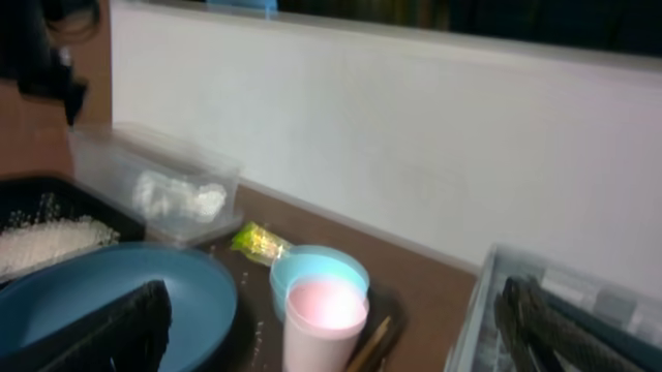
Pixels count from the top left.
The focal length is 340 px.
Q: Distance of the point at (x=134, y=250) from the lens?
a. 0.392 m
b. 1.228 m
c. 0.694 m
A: a
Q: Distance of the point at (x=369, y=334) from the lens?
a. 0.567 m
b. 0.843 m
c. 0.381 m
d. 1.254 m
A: c
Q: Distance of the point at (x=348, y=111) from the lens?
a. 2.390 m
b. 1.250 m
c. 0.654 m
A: c
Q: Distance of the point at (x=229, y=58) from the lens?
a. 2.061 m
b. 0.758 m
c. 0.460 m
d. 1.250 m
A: b
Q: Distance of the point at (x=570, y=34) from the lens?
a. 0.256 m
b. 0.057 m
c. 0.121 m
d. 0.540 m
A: d
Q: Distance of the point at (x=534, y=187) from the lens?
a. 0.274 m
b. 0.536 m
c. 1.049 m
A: b
